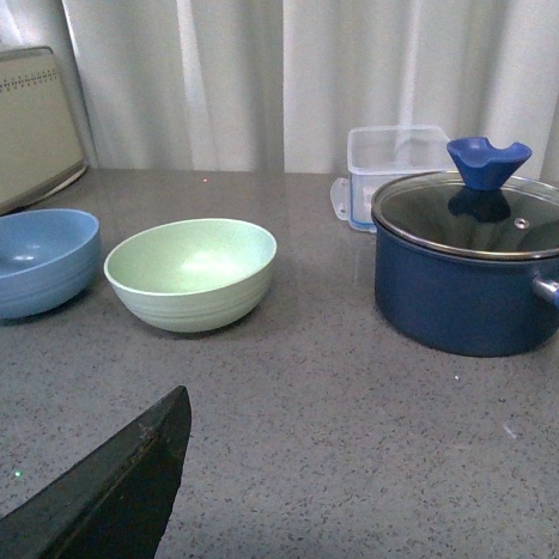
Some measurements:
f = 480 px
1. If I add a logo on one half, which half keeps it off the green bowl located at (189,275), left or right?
right
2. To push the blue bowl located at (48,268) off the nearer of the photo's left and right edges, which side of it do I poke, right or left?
right
